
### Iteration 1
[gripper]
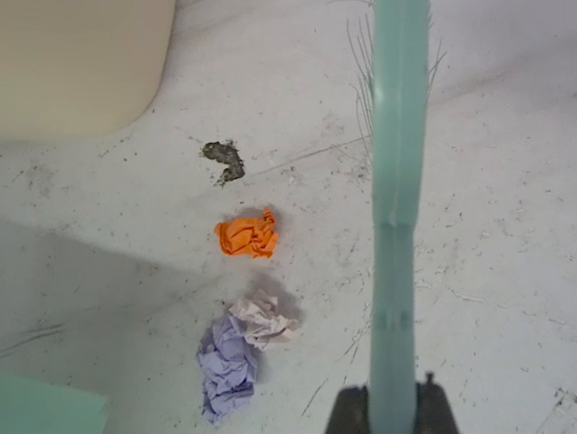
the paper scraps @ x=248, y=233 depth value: 31.2 cm
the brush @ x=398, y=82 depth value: 8.5 cm
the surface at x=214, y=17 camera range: 34.5 cm

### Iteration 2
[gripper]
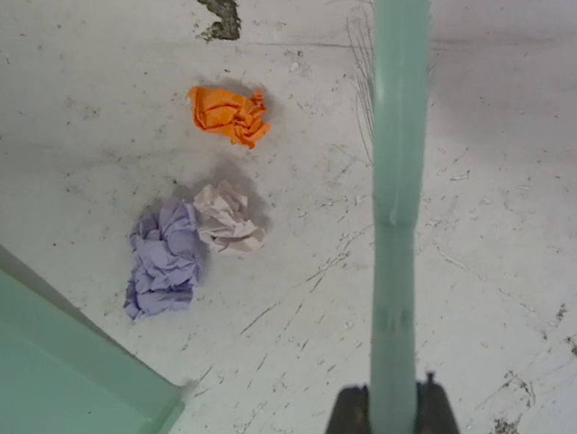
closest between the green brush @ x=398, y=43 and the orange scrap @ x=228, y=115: The green brush
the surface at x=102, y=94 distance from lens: 24.9 cm

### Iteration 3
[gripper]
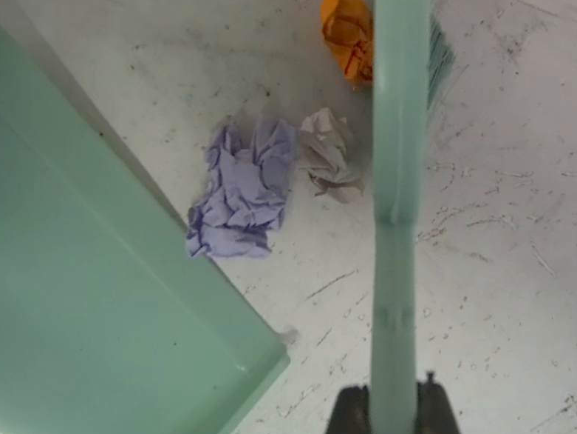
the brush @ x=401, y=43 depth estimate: 8.3 cm
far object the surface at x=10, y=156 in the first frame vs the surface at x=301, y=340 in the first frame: The surface at x=10, y=156 in the first frame
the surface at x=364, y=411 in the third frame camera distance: 9.1 cm
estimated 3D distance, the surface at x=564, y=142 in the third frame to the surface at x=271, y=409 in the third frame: 16.4 cm
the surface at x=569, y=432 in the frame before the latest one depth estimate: 27.1 cm
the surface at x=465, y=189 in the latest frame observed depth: 20.6 cm
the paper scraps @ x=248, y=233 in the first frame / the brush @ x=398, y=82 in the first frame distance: 23.2 cm
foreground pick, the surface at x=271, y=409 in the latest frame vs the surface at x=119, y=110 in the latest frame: The surface at x=119, y=110 in the latest frame
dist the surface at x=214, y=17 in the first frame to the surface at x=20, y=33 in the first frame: 14.0 cm
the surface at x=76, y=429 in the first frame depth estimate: 25.0 cm
